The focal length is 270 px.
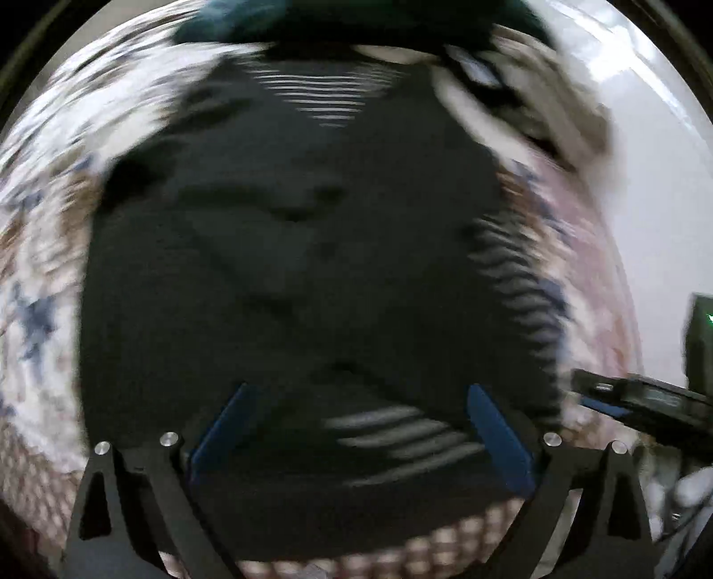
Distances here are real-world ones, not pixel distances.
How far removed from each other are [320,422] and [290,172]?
20.2 cm

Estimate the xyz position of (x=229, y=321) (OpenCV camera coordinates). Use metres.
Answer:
(-0.090, 0.014, 0.171)

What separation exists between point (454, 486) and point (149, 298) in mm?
274

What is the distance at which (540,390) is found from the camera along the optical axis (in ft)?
0.688

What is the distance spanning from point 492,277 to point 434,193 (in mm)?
96

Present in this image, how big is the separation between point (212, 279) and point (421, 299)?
0.157 meters

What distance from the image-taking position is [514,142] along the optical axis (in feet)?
1.025

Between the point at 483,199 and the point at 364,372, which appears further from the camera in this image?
the point at 483,199

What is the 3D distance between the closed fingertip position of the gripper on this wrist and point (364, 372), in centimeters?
5.3

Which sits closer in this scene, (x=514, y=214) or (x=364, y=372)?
(x=364, y=372)

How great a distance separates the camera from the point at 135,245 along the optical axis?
0.168m

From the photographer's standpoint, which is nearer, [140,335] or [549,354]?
[140,335]

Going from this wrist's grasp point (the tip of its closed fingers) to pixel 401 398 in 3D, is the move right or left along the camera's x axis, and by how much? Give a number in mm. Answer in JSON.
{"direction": "right", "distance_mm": 28}

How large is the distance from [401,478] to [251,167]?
0.918 ft

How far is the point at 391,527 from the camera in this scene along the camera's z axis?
0.147 meters

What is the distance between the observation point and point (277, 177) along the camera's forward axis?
21.1cm

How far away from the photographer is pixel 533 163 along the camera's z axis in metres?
0.310

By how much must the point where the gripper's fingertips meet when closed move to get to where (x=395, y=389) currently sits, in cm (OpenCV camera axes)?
(2.4, 2.7, 5.2)

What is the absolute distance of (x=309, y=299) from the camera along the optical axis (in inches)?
7.41

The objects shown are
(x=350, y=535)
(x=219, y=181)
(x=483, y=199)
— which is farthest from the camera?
(x=483, y=199)

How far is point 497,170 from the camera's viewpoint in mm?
279

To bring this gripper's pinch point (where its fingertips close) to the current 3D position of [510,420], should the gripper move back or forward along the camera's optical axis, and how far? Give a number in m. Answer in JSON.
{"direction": "back", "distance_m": 0.053}

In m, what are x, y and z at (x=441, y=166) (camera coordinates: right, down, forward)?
(0.085, -0.142, 0.256)

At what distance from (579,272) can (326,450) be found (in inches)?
13.79

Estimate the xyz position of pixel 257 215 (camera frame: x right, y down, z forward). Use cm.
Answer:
(-8.2, -6.8, 19.8)

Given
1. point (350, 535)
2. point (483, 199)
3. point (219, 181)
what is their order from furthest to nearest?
point (483, 199), point (219, 181), point (350, 535)

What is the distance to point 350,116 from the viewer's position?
25.2cm
